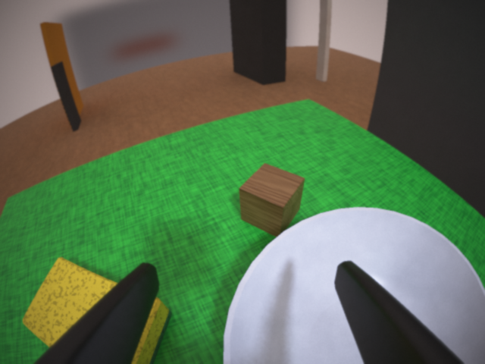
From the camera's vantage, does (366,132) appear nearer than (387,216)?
No

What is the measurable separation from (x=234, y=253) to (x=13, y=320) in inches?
9.19

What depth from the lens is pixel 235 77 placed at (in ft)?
8.86

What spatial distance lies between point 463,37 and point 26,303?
0.79 metres

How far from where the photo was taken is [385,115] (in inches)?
21.57

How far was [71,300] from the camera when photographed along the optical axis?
124 mm

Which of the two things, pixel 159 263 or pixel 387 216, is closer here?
pixel 387 216

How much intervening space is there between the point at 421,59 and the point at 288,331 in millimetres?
595

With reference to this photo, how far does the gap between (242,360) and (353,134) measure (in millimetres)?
333

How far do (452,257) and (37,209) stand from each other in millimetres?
442

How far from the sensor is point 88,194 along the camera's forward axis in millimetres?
252

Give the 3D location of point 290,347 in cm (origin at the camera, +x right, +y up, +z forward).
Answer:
(3.1, -10.5, 12.3)

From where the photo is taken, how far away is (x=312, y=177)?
0.26 m

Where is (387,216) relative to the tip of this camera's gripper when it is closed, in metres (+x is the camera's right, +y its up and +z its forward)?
(0.103, 0.014, 0.060)

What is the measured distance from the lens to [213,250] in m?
0.19

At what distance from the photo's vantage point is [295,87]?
2323 mm

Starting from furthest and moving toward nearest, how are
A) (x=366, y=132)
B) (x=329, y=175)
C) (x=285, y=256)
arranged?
(x=366, y=132), (x=329, y=175), (x=285, y=256)

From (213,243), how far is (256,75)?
256.4cm

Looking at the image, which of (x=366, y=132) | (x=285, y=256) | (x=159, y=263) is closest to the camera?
(x=285, y=256)

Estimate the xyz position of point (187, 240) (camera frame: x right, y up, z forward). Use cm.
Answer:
(-4.9, -5.2, 20.1)

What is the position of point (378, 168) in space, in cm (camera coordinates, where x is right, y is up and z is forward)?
(17.1, 1.7, 26.5)

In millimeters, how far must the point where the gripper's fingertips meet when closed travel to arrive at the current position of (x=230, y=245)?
109

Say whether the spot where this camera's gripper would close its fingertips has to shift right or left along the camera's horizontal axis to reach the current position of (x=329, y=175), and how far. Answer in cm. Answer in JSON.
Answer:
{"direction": "right", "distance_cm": 9.8}

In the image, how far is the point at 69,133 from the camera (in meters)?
1.87

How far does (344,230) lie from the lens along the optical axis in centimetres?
15.6

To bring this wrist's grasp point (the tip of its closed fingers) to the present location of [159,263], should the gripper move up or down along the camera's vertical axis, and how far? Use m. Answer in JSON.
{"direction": "down", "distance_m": 0.029}
